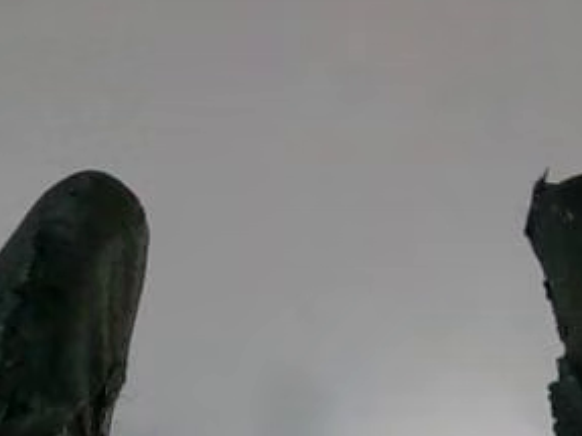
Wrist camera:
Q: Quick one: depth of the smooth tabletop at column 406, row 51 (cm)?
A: 45.1 centimetres.
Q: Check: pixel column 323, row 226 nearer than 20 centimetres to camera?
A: No
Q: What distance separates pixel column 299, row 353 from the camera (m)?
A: Its depth is about 0.275 metres.
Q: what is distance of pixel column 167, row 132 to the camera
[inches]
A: I'd estimate 16.1 inches.
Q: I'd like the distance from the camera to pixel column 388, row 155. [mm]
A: About 368 millimetres from the camera.
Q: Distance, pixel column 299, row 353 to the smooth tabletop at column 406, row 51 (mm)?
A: About 230 millimetres, straight-line.
